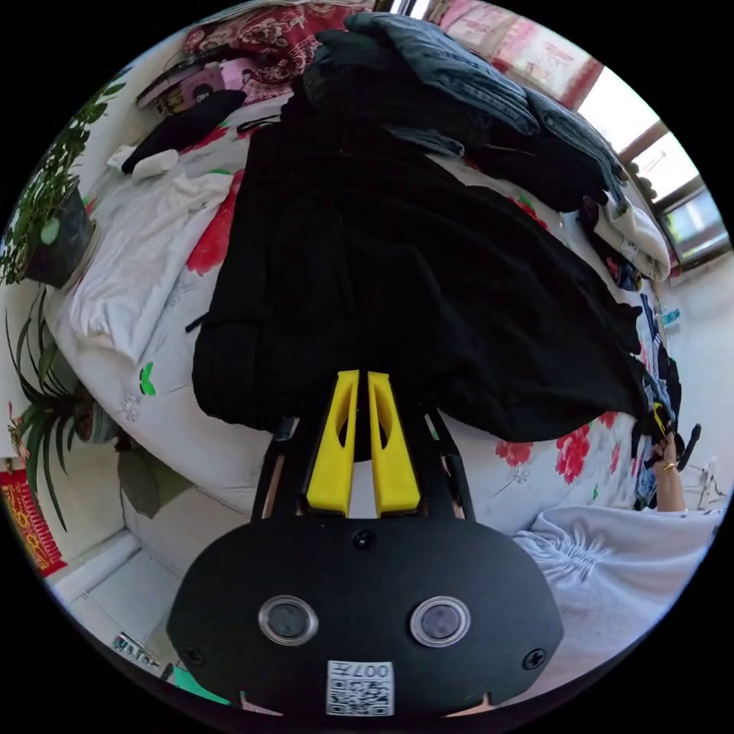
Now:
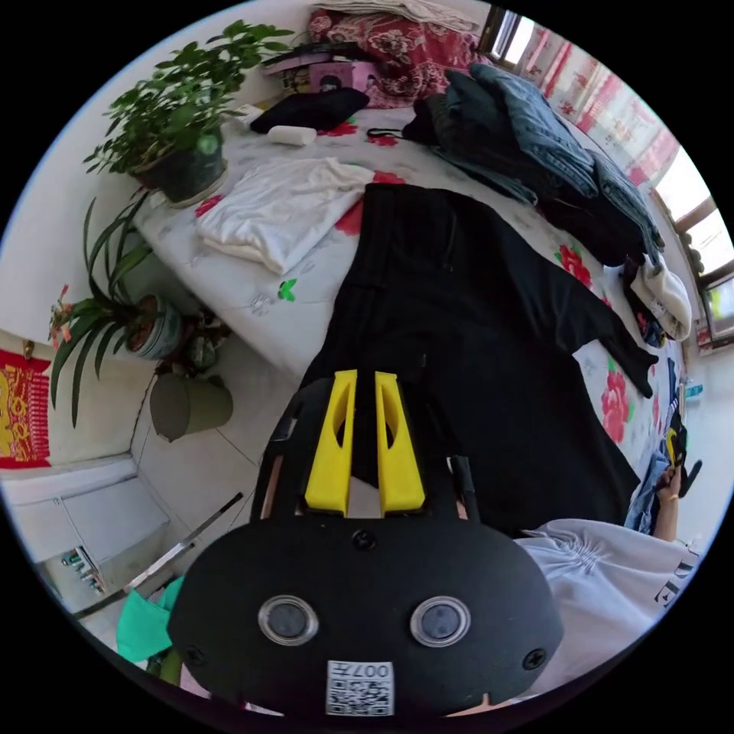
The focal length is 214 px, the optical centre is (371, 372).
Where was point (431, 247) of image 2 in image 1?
[306, 253]
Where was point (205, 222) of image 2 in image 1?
[72, 313]
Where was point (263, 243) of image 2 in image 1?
[110, 328]
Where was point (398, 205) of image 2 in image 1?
[255, 205]
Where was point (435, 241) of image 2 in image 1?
[312, 240]
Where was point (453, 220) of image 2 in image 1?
[340, 199]
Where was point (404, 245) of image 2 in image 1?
[263, 264]
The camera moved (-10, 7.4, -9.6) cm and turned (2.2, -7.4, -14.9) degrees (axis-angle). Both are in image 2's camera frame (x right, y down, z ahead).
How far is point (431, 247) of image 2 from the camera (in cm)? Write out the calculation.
In image 1: (306, 253)
Lens distortion: too large to triangulate
Depth: about 29.0 cm
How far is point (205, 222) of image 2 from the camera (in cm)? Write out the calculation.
In image 1: (72, 313)
Lens distortion: too large to triangulate
Depth: about 25.7 cm
